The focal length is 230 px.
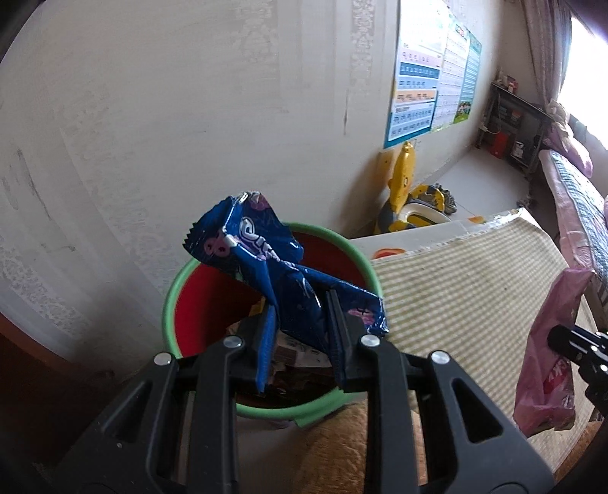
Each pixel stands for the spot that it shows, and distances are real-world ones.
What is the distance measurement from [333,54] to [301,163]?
24.3cm

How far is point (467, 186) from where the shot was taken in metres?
1.238

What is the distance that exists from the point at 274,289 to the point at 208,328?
0.260 m

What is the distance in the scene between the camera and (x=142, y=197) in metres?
0.290

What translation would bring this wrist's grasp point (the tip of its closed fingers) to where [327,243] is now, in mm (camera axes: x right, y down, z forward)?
(33, -30, 166)

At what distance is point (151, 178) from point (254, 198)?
0.901ft

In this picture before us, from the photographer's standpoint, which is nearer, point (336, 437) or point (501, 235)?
point (336, 437)

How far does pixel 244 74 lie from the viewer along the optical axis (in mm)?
278

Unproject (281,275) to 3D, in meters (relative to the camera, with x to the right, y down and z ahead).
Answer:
(-0.010, 0.017, 0.112)

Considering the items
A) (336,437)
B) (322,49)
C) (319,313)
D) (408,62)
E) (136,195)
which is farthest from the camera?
(408,62)

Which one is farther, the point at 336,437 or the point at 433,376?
the point at 336,437

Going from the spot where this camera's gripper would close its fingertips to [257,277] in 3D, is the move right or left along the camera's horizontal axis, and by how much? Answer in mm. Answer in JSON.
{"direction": "left", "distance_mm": 19}

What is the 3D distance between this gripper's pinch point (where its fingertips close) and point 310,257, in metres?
0.197

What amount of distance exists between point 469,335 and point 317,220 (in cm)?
48.6

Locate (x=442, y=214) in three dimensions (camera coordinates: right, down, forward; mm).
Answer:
(550, -97, 794)

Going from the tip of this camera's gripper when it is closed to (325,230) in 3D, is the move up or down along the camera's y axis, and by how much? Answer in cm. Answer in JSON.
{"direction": "up", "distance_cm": 4.7}

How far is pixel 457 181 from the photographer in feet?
4.135

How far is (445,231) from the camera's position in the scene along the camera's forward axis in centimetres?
34.4

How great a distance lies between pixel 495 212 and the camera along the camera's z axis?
1.074m

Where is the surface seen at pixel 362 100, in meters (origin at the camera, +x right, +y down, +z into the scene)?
(0.142, -0.327, 0.470)

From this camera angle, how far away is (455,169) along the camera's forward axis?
4.459 feet

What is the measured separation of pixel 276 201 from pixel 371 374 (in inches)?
17.85

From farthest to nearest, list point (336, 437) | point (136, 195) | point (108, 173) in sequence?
point (136, 195), point (108, 173), point (336, 437)

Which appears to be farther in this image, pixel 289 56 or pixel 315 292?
pixel 289 56

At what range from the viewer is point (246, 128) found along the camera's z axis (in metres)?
0.343

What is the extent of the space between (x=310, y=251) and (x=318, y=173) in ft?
0.884

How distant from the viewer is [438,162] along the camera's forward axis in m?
1.106
